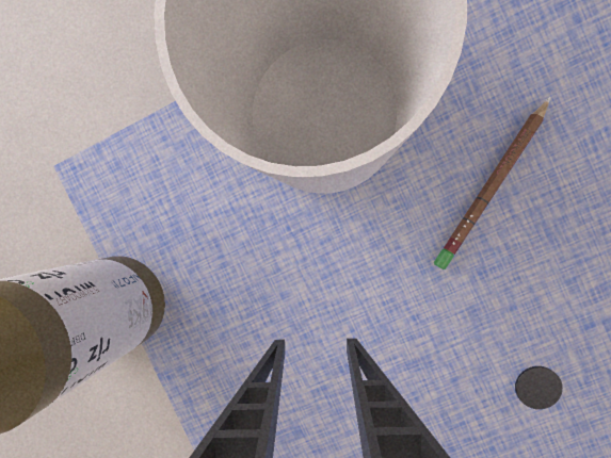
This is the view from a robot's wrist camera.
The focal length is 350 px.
> Which is the closer of the two, the bottle at x=54, y=334 or the point at x=91, y=221?
the bottle at x=54, y=334
> What is the distance between the camera and the pencil at x=492, y=186?
around 18.5 centimeters
> Tell me which of the point at x=512, y=448 and the point at x=255, y=444 sits nearer to the lens.
the point at x=255, y=444
> What's the distance to the coin at x=539, y=387 from the camera position?
around 19.3 centimeters
